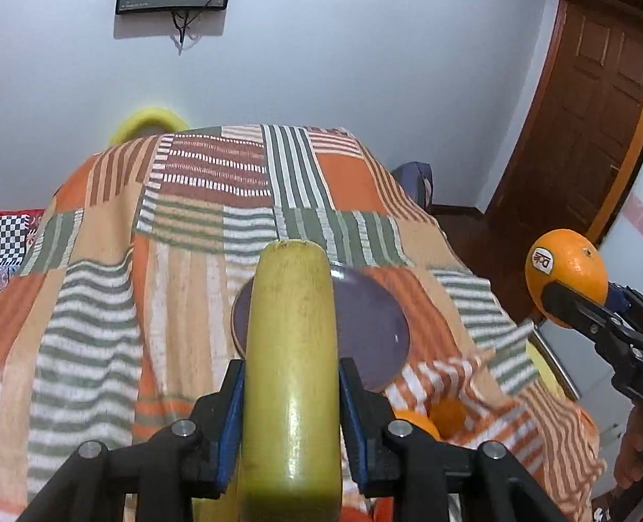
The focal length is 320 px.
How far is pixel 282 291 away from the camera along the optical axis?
104mm

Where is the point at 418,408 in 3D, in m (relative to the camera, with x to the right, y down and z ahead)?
(0.098, 0.142, 0.278)

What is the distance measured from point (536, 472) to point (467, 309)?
0.249 meters

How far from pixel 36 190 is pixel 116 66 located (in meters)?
0.636

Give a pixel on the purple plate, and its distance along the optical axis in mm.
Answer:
(375, 321), 357 mm

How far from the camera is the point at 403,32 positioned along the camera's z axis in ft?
3.794

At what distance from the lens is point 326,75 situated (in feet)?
3.943

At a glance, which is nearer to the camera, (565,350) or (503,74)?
(565,350)

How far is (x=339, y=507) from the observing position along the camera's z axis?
0.076 meters

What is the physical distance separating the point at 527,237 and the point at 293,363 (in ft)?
7.253

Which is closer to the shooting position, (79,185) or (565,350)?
(79,185)

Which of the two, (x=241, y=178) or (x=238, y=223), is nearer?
(x=238, y=223)

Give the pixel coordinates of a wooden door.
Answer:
(587,108)

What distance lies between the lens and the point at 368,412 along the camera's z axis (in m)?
0.085

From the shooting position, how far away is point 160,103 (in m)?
1.010

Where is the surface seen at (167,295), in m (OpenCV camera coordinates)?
(-0.158, 0.034, 0.300)

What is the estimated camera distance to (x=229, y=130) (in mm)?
580

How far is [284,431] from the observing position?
3.18 inches

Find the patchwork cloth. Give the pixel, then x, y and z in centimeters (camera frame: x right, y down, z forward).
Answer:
(96, 316), at (-24.2, 5.6, 27.8)

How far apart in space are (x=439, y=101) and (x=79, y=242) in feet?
5.631
